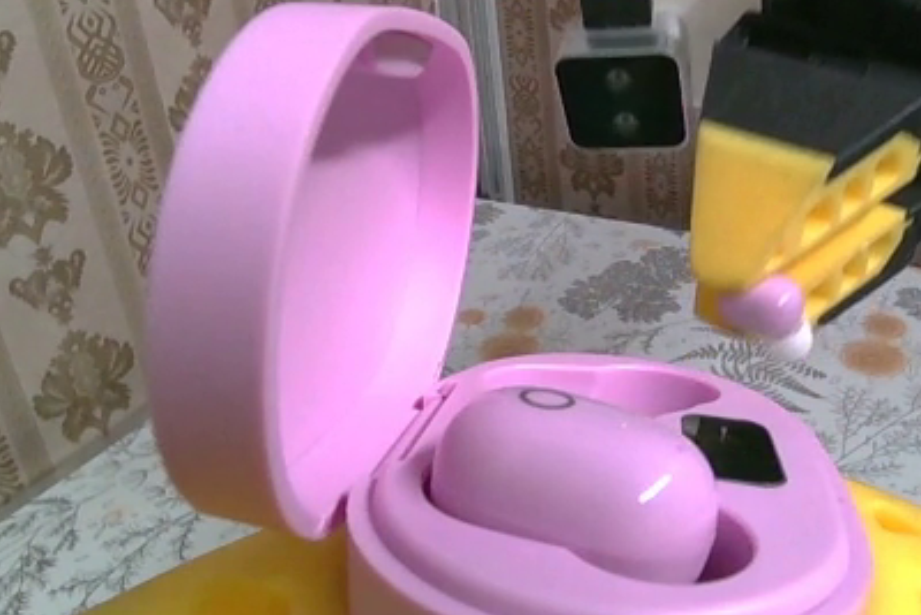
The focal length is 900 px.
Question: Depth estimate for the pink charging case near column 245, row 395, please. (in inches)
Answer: roughly 2.3 in

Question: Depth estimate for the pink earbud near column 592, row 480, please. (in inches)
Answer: roughly 2.5 in

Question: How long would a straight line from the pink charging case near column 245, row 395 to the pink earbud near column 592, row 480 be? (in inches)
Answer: roughly 1.0 in

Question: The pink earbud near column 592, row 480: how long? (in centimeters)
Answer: roughly 2.2 cm

